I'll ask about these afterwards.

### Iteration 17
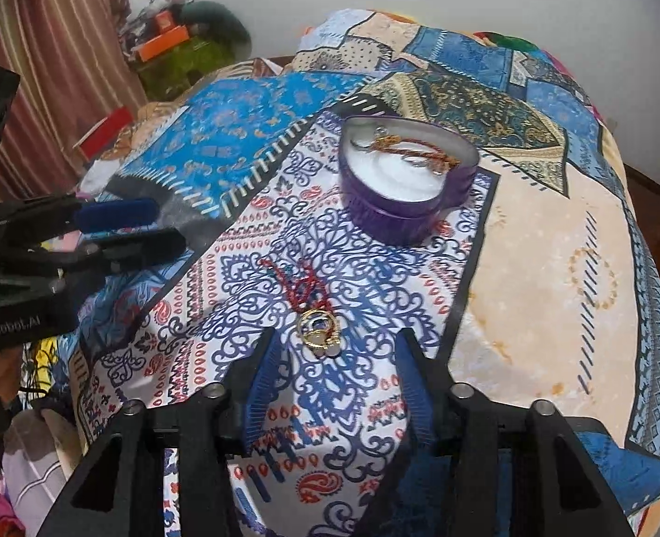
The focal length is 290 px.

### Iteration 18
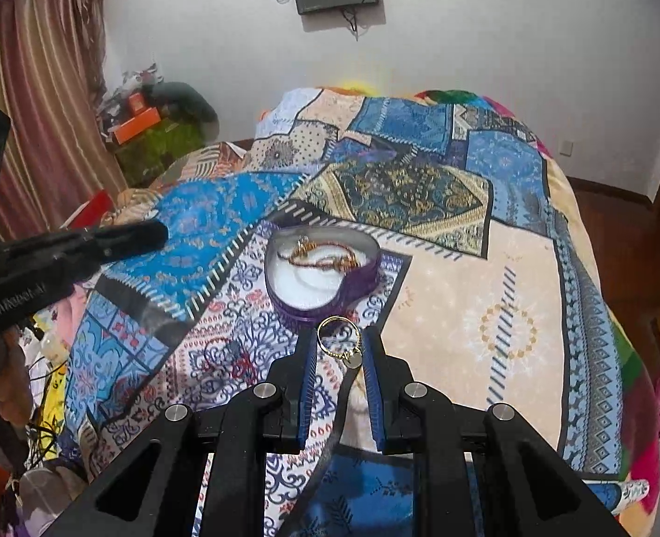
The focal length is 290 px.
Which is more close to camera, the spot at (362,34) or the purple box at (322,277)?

Checking the spot at (362,34) against the purple box at (322,277), the one with less depth is the purple box at (322,277).

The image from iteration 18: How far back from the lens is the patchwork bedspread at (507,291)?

The patchwork bedspread at (507,291) sits 230 millimetres from the camera.

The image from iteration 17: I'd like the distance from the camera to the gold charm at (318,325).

The gold charm at (318,325) appears at a camera distance of 139 millimetres.

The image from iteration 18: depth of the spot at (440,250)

The range from the camera to the spot at (440,250) is 273 millimetres.

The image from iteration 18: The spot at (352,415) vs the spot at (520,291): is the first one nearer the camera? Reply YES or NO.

YES.

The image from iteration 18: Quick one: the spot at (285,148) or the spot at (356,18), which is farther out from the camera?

Of the spot at (356,18) and the spot at (285,148), the one sitting further away is the spot at (356,18).

